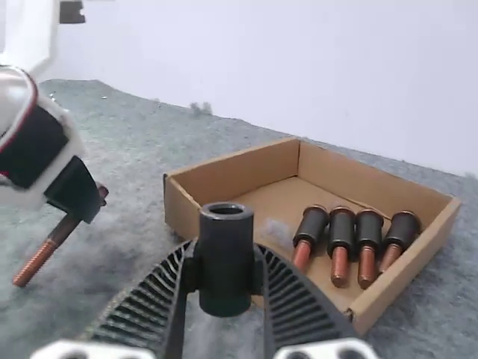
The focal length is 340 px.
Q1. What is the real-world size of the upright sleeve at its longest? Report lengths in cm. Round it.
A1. 4

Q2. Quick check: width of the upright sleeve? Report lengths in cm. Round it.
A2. 2

